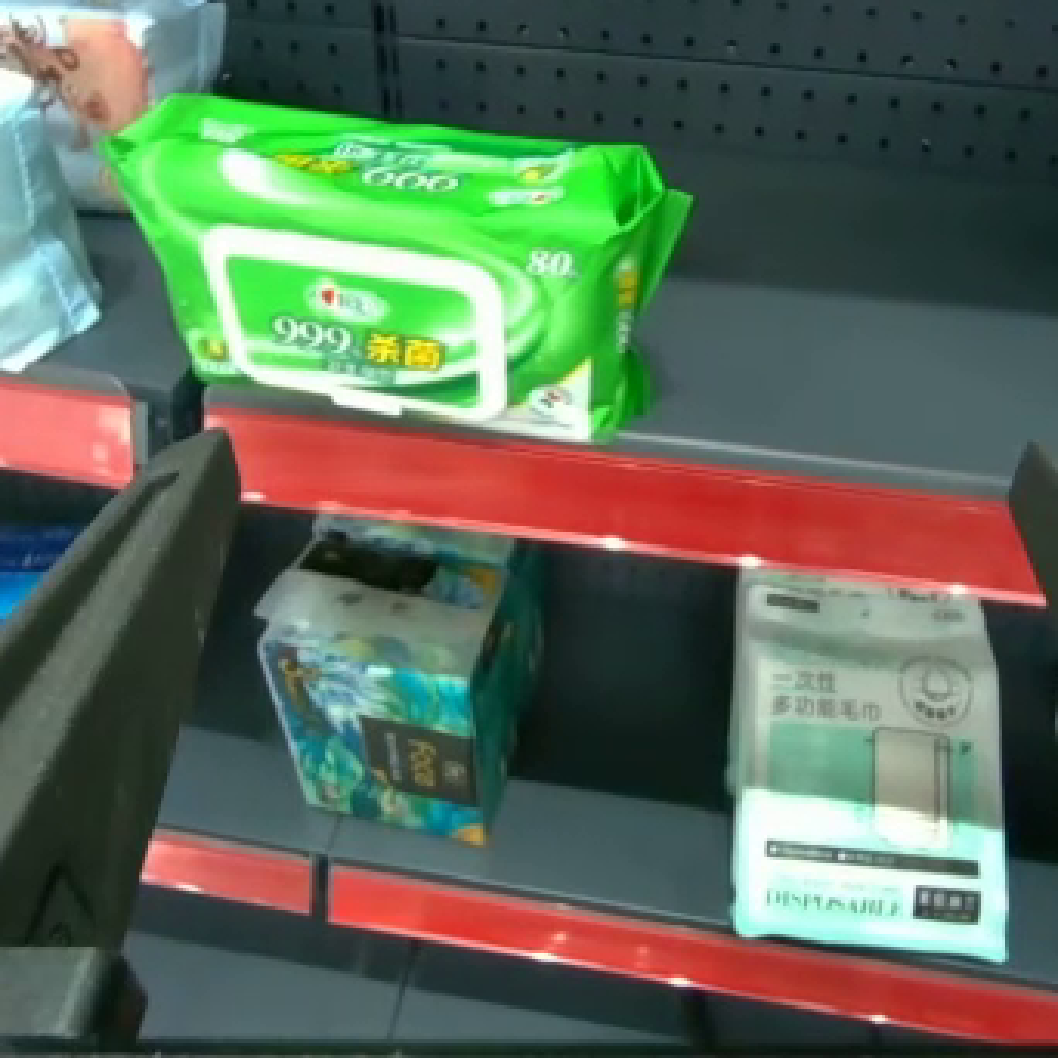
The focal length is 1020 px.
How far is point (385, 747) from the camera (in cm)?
70.1
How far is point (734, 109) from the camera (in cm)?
60.3
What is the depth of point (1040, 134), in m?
0.58
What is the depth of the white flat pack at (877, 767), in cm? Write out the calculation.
True size ≈ 18.1 cm
Edges: (728, 767), (1000, 767)
Size in pixels = 1000 - 728 = 272 px
Depth = focal length * true size / size in pixels = 1020 * 18.1 / 272 = 67.9 cm
